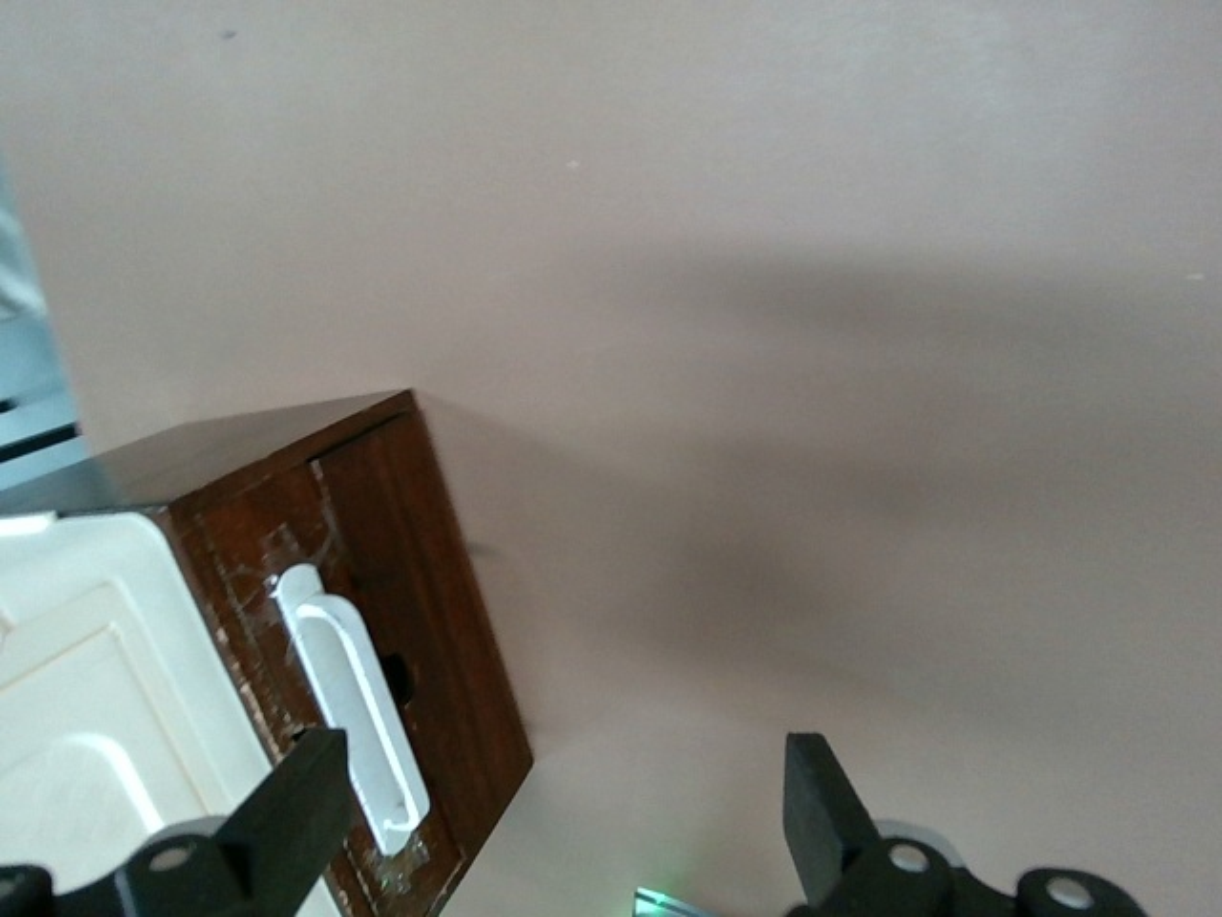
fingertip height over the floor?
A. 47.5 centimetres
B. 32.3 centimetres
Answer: B. 32.3 centimetres
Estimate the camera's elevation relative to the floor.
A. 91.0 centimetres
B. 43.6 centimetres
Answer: B. 43.6 centimetres
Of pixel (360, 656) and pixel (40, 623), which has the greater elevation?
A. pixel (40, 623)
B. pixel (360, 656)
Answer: A. pixel (40, 623)
